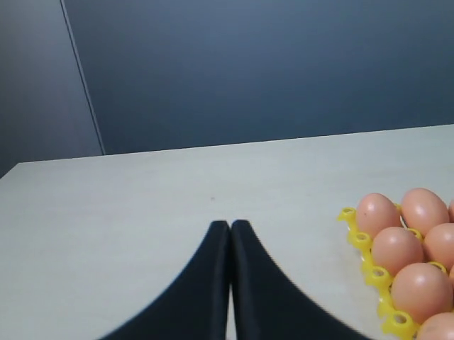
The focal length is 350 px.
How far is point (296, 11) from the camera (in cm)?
80.6
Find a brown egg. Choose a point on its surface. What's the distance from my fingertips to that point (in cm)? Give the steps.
Where the fingertips would meet: at (230, 247), depth ≈ 12.0 cm
Brown egg: at (421, 288), depth ≈ 27.0 cm
Forward = object depth − fingertip depth = 27.0 − 12.0 = 15.0 cm
Right of the fingertips ≈ 14.8 cm
Down from the fingertips ≈ 7.1 cm
Straight-line distance = √(forward² + right² + down²) = √(15.0² + 14.8² + 7.1²) = 22.2 cm
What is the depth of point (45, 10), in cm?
77.4
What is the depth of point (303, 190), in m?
0.522
